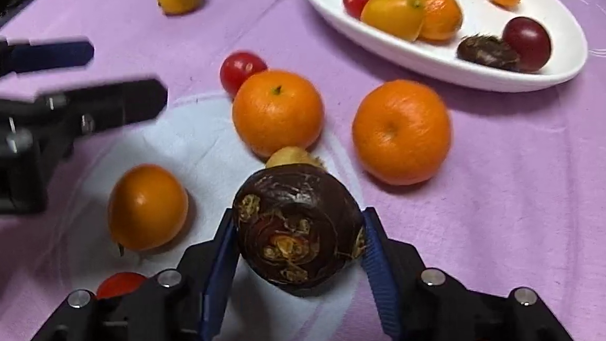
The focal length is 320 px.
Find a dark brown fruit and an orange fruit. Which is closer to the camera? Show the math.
Dark brown fruit: at (299, 222), depth: about 9.6 cm
Orange fruit: at (401, 130), depth: about 12.3 cm
Compare the depths: 9.6 < 12.3
Closer: dark brown fruit
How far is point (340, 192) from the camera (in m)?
0.105
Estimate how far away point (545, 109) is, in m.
0.172
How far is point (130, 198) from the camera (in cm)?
11.5
